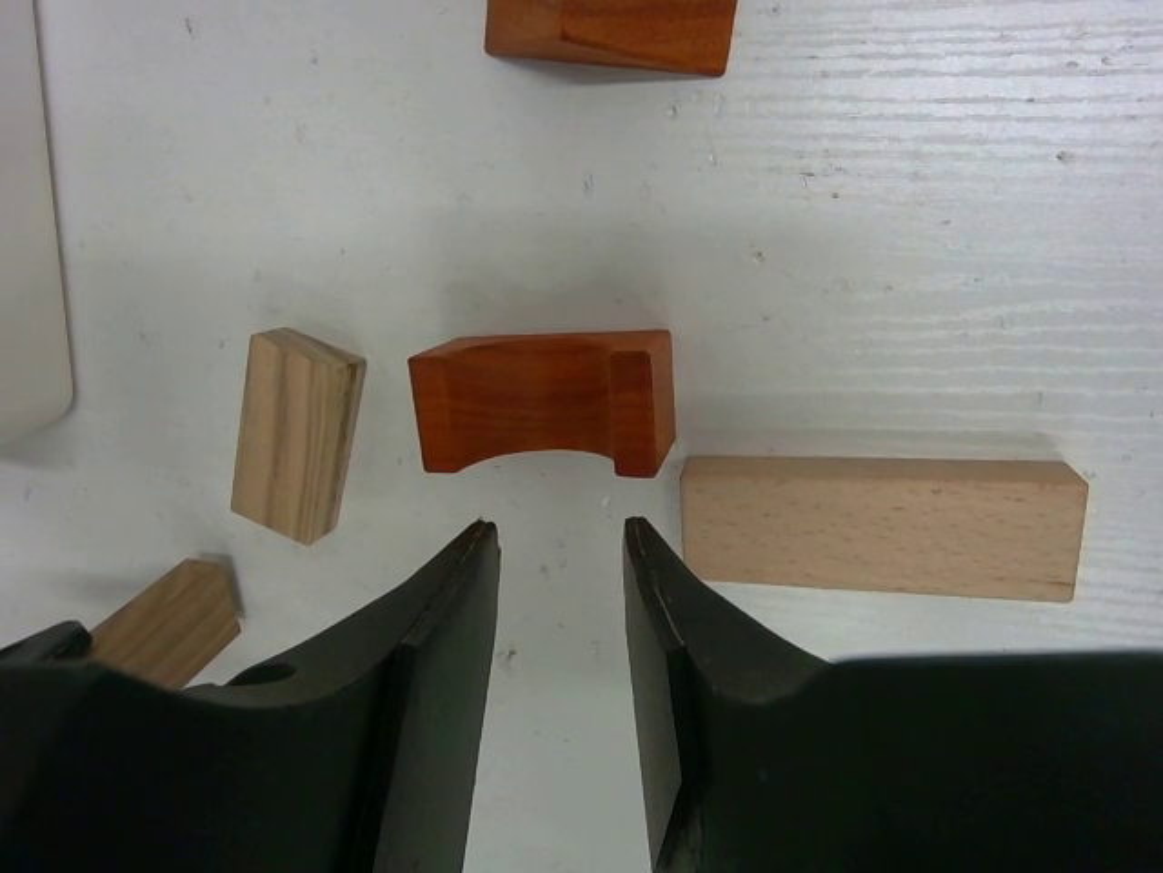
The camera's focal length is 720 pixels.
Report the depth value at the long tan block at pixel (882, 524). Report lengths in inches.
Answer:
7
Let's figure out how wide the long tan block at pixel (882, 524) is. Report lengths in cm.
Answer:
3
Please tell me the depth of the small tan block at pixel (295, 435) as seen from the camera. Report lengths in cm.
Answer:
21
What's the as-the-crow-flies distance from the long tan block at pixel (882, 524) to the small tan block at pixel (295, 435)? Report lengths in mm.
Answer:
160
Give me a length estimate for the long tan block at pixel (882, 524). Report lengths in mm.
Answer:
90
